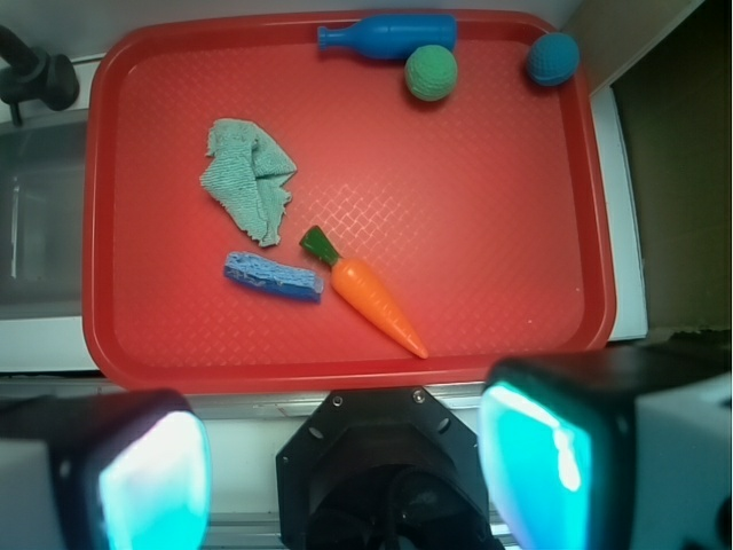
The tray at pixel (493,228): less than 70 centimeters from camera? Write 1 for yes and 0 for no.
1
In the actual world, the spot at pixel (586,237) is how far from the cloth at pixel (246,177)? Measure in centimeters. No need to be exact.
roughly 26 centimeters
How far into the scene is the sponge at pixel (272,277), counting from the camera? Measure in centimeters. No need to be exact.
Its depth is about 27 centimeters.
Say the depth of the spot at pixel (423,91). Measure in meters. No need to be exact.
Roughly 0.28 meters from the viewpoint.
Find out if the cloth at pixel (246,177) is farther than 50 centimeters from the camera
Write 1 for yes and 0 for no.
0
